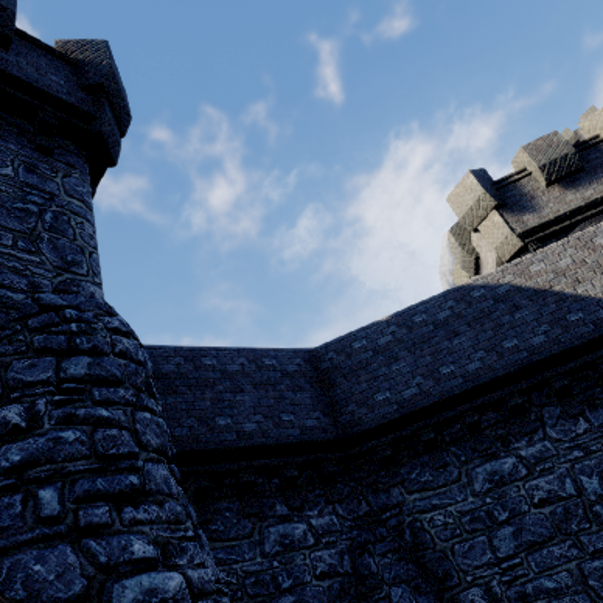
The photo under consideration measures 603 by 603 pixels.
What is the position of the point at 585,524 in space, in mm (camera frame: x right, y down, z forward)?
(5486, 4364, 9479)

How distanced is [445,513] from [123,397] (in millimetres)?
7298

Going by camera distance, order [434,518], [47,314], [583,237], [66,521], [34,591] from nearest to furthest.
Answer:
[34,591] → [66,521] → [47,314] → [434,518] → [583,237]

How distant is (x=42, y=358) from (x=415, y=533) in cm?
811

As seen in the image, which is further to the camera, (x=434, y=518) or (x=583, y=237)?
(x=583, y=237)

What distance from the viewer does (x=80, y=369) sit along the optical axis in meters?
6.45

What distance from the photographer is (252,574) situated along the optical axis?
8.67m

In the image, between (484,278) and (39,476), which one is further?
(484,278)

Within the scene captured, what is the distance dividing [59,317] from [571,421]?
10094 mm

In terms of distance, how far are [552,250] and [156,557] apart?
11.1 m

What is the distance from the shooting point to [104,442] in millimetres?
5812

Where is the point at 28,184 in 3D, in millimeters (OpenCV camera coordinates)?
(-4754, -1993, 8699)

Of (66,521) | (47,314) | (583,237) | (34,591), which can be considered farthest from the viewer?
(583,237)

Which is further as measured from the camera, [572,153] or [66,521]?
[572,153]

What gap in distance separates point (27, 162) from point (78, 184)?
36.2 inches

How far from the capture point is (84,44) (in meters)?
12.0

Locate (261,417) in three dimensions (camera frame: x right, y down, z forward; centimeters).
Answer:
(-88, 255, 1054)

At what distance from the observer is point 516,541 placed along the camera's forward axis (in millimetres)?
9621

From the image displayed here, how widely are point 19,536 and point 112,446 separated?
4.82ft

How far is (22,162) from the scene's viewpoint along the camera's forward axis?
895 centimetres

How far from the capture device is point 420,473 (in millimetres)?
10809

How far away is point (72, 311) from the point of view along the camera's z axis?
23.5 ft

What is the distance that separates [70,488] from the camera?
514cm
